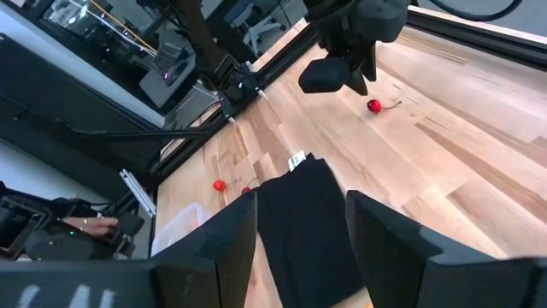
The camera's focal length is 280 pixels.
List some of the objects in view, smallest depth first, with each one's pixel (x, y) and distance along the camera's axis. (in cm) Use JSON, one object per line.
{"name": "black cloth", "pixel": [302, 228], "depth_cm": 41.0}
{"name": "red cherry", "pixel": [373, 106], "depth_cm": 45.3}
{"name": "clear plastic container", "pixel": [193, 216], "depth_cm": 49.3}
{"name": "red cherry", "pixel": [219, 185], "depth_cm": 60.5}

